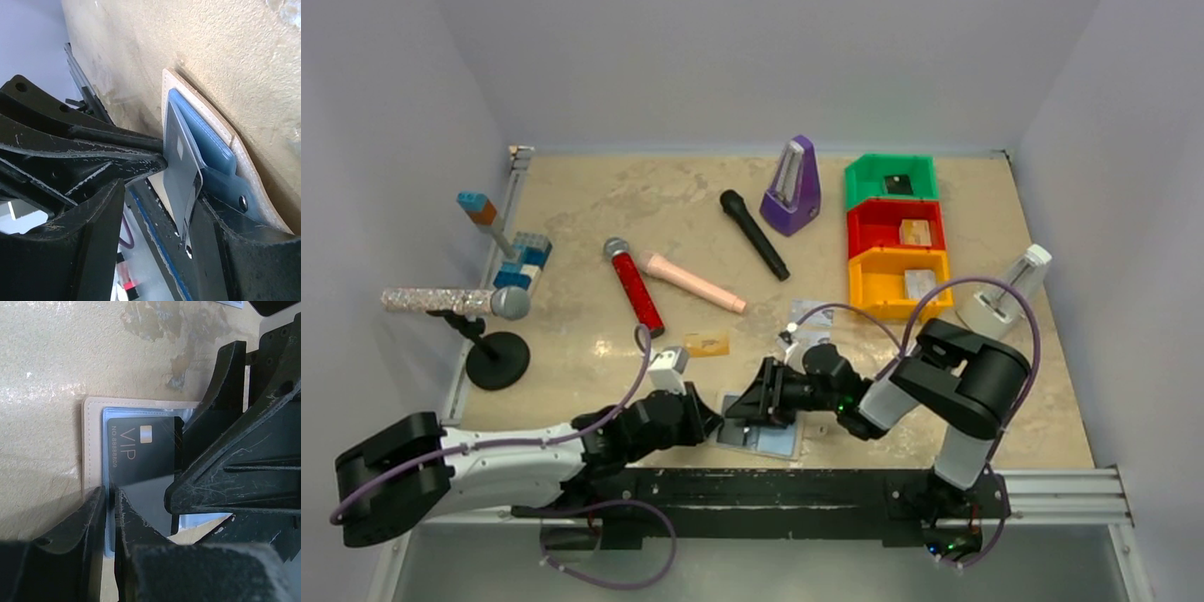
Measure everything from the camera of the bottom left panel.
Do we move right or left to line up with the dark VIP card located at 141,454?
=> Confirmed: right.
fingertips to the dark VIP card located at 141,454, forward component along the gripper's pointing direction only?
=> About 2.3 cm.
